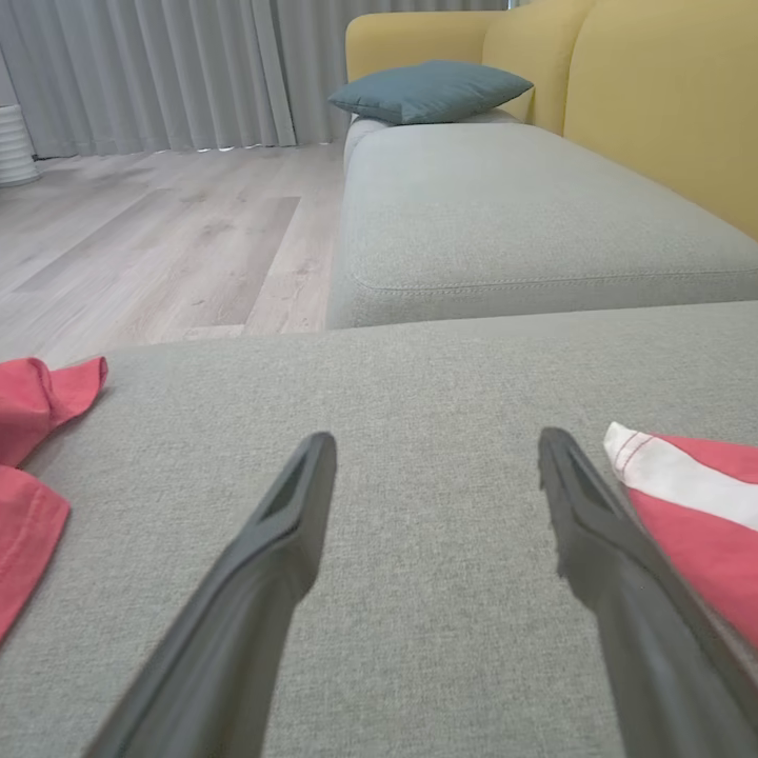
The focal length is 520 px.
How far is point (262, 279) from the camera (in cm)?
147.5
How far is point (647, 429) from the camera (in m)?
0.275
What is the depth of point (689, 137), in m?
0.858
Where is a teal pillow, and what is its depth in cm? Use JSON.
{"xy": [441, 91], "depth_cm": 148.9}
